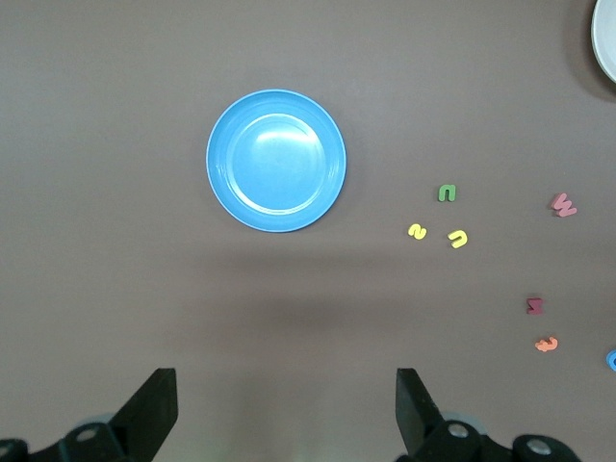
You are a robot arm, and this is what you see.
- the blue plate at (277, 161) lateral offset: left by 3.9 centimeters
- the blue plate at (277, 161) camera depth: 54.1 centimeters
